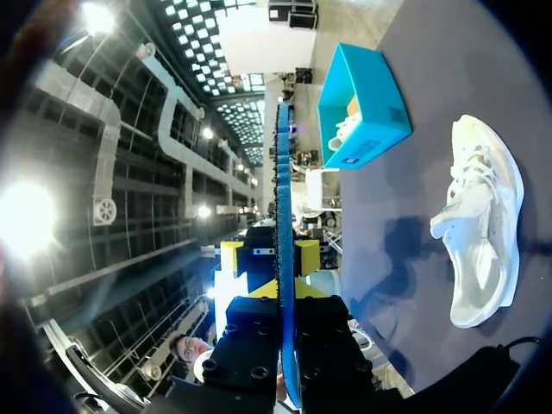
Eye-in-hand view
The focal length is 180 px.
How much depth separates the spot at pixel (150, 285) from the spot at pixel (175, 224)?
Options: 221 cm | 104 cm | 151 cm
151 cm

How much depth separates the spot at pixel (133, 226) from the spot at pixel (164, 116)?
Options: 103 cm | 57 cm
57 cm

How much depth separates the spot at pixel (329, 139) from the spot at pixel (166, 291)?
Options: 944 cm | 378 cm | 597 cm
378 cm

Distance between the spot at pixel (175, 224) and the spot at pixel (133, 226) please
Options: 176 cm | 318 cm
176 cm

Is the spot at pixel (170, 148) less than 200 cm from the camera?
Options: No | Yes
No

